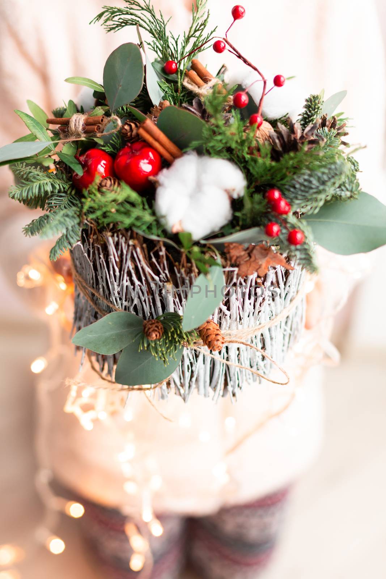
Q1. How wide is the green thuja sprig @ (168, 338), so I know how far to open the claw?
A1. 3.5 cm

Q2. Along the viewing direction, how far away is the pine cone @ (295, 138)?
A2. 52.4 cm

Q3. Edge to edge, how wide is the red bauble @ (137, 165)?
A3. 4.0 cm

